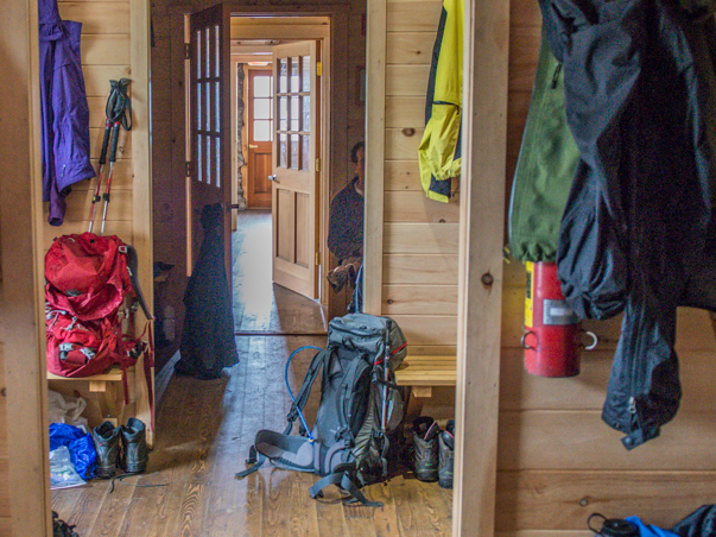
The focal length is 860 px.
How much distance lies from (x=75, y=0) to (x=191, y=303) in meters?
1.92

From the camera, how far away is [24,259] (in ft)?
5.64

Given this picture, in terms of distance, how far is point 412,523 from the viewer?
3.31 meters

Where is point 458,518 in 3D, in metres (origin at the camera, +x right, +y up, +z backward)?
(0.20, -0.53, -1.90)

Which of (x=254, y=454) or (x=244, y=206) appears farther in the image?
(x=244, y=206)

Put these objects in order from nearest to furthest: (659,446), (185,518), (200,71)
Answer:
(659,446), (185,518), (200,71)

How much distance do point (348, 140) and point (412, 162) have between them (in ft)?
5.84

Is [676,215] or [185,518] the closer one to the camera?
[676,215]

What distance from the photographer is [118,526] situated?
3071mm

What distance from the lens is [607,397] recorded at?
5.64ft

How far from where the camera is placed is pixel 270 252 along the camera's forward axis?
8.86 metres

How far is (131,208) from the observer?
355cm

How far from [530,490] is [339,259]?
11.2 ft

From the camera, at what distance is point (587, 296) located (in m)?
1.62

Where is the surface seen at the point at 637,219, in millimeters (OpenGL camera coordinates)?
(482, 89, -1615)

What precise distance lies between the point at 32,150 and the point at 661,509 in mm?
1548

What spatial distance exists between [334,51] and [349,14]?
235 mm

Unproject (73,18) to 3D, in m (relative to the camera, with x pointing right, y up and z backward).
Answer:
(-1.20, 1.06, -3.45)

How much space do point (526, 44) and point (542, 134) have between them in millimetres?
215

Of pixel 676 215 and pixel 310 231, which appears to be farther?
pixel 310 231

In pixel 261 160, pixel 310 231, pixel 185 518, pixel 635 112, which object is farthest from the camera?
pixel 261 160

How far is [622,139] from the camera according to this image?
1600 millimetres

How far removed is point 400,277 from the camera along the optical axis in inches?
145
